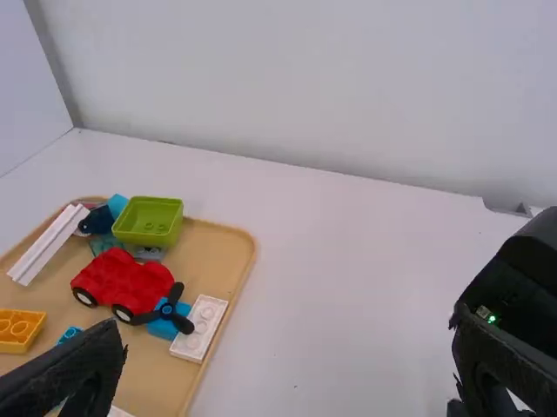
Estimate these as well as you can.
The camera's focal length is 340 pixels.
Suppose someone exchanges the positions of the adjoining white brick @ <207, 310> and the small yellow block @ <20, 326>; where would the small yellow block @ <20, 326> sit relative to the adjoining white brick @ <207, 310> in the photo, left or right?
right

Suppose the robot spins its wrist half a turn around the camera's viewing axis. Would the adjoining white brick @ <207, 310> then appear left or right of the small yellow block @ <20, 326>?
left

